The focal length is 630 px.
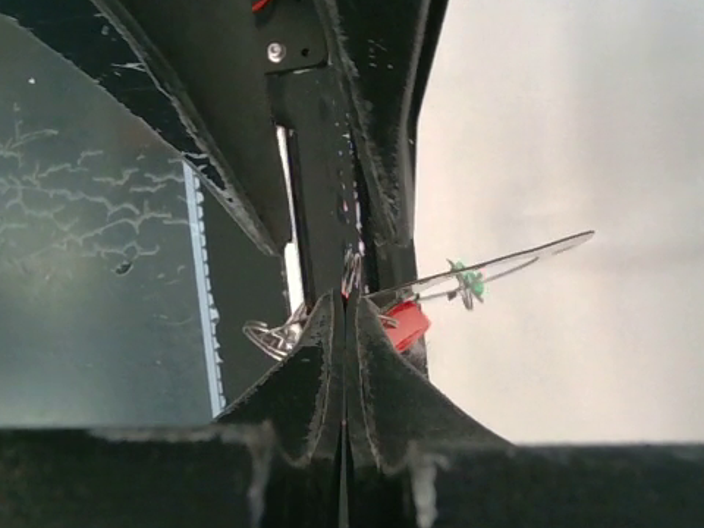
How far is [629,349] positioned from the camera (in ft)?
1.438

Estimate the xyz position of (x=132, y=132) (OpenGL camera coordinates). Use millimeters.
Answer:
(-167, 100, -476)

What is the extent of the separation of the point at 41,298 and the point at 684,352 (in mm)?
476

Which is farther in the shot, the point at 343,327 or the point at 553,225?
the point at 553,225

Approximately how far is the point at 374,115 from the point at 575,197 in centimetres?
36.0

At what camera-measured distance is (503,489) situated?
32 mm

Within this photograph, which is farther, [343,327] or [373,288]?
[373,288]

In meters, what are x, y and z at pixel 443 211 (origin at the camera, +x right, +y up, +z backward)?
(0.066, 0.038, -0.452)

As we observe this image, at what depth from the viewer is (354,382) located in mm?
93

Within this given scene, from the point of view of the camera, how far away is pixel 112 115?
1.567 feet

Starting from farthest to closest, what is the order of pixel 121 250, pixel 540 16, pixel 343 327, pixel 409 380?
1. pixel 121 250
2. pixel 540 16
3. pixel 343 327
4. pixel 409 380

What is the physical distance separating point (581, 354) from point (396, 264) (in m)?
0.143

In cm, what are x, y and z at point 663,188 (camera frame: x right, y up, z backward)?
(21.3, 5.2, -42.8)

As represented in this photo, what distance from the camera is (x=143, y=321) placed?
1.588 ft

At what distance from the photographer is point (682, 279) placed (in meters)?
0.430

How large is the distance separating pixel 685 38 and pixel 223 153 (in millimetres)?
410

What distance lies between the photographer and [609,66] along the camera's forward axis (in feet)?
1.406

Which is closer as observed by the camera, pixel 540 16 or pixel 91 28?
pixel 91 28

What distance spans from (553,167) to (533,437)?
19.1cm

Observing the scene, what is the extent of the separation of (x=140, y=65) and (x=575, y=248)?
38.7cm

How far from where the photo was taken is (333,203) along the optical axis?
1.508 feet

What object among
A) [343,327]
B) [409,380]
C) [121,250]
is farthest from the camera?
[121,250]

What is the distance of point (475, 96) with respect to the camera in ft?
1.455
